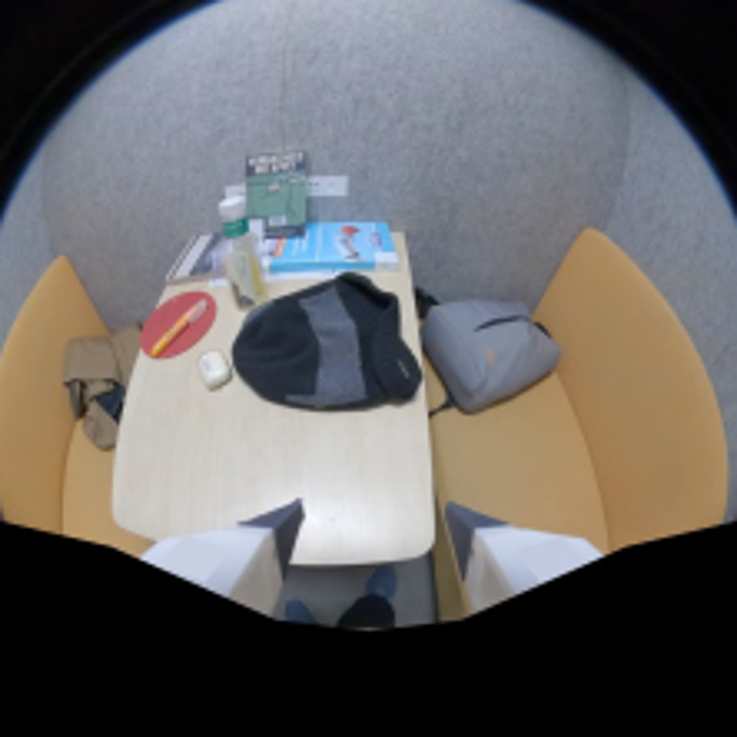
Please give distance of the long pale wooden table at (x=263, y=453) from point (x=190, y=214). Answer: ~25 inches
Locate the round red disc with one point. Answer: (x=170, y=310)
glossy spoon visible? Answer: no
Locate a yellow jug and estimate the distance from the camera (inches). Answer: I can't spot any yellow jug.
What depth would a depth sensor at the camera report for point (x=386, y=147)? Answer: ~20 inches
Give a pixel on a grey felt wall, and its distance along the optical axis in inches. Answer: (x=429, y=131), 18 inches
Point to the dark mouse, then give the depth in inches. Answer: I can't answer that: there isn't a dark mouse in the photo.
